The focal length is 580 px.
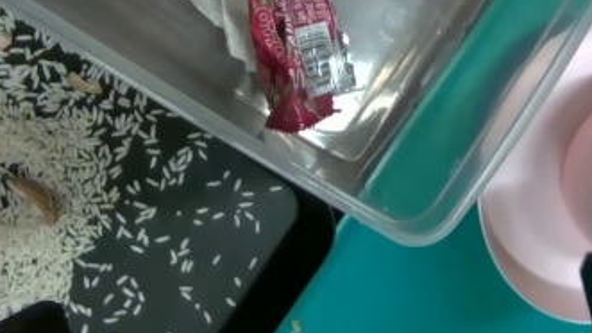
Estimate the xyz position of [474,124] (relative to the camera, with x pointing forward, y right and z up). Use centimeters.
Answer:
(28.1, 8.9, 2.1)

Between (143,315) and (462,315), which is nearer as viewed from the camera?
(143,315)

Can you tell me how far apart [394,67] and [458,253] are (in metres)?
0.118

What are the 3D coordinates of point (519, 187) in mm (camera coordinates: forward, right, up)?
(336, 133, -12)

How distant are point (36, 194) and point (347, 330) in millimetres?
179

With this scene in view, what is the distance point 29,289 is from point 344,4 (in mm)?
210

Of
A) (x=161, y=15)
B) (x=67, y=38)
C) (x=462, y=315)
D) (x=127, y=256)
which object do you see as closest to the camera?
(x=67, y=38)

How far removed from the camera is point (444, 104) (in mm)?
303

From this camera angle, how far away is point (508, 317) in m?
0.356

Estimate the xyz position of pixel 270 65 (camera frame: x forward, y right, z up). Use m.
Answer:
(0.243, -0.010, 0.042)

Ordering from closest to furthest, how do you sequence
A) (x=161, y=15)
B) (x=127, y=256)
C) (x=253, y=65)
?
(x=253, y=65), (x=161, y=15), (x=127, y=256)

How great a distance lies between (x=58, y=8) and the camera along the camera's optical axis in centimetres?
27.2

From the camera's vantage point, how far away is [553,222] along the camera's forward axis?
0.346 metres

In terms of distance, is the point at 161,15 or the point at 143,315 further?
the point at 143,315

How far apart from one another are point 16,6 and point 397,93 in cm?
18.5

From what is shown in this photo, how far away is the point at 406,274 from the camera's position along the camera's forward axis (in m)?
0.337

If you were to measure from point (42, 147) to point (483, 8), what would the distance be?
0.235 m

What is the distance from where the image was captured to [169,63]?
0.948 ft

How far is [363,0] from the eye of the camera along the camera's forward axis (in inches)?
11.81

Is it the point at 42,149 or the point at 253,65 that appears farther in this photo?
the point at 42,149

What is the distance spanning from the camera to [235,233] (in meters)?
0.314

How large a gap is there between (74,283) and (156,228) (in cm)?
4.7

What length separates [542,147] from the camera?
33.4cm
